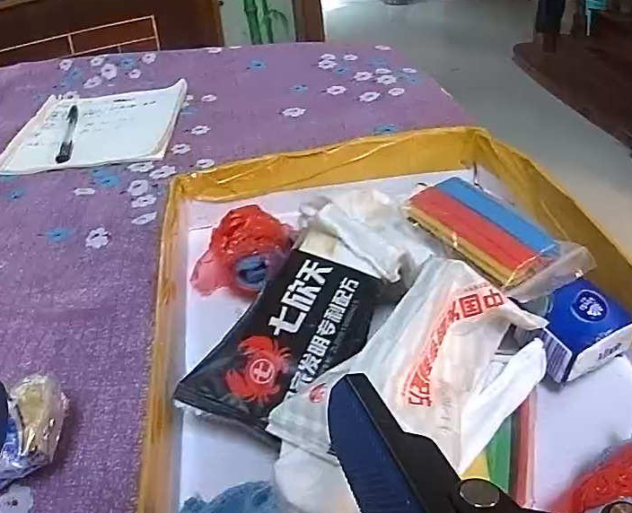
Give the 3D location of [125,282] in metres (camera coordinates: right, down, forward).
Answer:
(-0.118, 0.017, 0.329)

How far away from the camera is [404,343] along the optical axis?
0.20 m

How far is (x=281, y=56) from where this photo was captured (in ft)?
2.31

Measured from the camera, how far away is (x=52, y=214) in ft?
1.31

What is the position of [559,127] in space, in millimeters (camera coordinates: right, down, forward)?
(1169, -564, 2356)

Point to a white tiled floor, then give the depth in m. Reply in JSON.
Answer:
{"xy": [443, 44], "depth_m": 3.371}

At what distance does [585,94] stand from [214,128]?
2542mm

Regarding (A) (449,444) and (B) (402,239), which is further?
(B) (402,239)

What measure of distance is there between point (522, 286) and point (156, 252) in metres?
0.23

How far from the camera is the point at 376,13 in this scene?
4.11 metres

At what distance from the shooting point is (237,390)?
22.4 centimetres

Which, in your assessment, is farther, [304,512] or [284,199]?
[284,199]

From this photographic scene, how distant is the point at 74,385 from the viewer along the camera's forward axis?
26.3 cm

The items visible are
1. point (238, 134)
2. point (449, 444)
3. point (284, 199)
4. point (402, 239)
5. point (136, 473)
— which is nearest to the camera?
point (449, 444)

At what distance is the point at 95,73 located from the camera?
26.49 inches

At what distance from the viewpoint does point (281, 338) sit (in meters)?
0.23

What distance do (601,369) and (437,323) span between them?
112mm

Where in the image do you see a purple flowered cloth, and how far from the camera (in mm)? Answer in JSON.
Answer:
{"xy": [83, 187], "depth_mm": 437}

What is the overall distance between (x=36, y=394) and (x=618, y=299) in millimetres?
286
